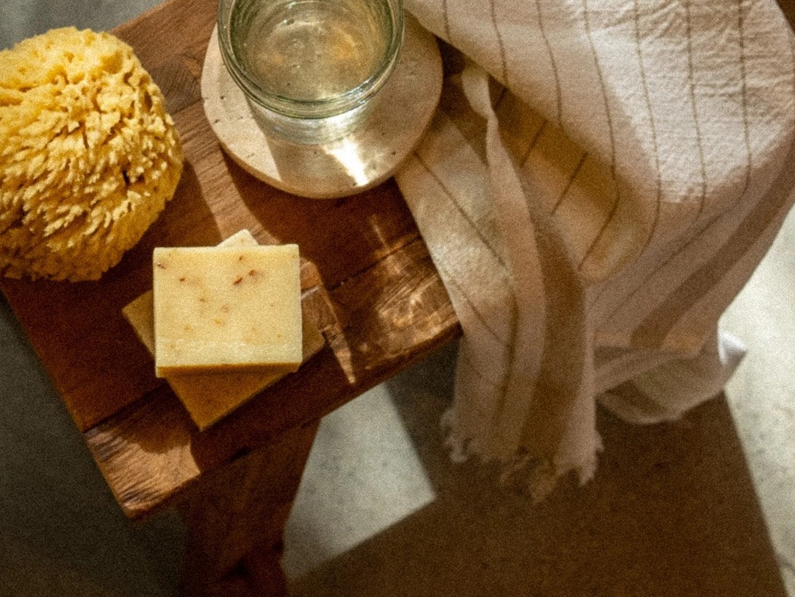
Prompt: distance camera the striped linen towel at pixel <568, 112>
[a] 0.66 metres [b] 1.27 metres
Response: a

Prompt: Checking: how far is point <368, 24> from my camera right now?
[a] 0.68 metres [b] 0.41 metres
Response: a

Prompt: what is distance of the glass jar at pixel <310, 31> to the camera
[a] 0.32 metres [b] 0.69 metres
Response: b

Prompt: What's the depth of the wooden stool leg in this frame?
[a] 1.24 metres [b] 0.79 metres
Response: b

